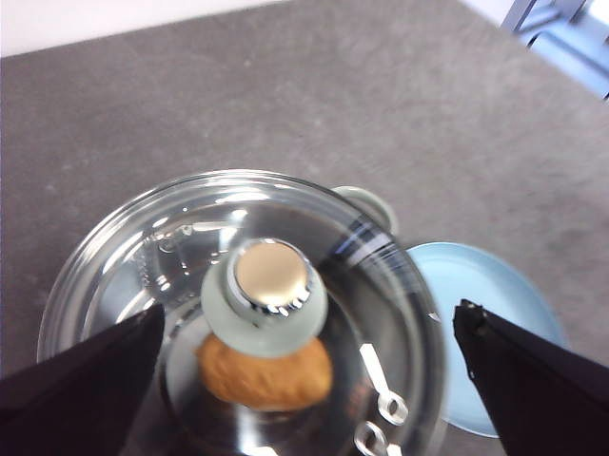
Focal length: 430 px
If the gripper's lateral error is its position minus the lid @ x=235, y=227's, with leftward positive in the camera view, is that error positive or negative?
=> Negative
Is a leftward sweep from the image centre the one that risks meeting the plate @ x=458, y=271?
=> No
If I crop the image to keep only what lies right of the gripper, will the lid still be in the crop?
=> No
